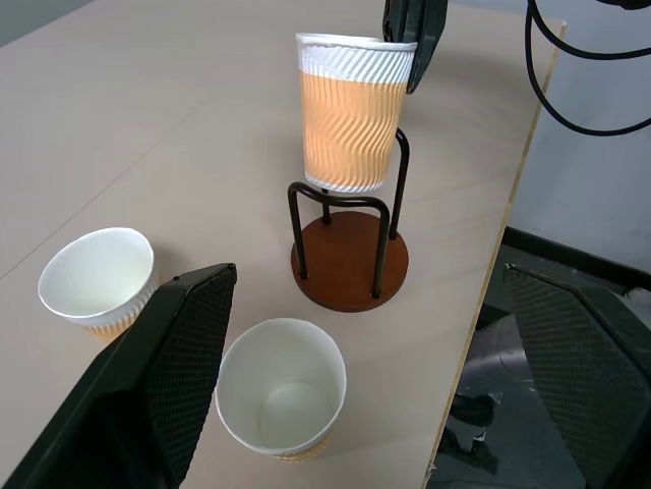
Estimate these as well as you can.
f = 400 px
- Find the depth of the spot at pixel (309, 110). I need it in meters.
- 0.251 m
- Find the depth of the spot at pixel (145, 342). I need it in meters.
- 0.065 m
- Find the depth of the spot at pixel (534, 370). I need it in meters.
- 0.090 m
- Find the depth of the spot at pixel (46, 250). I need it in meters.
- 0.383 m
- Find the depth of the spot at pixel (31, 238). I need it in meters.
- 0.392 m
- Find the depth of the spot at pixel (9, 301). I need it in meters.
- 0.350 m
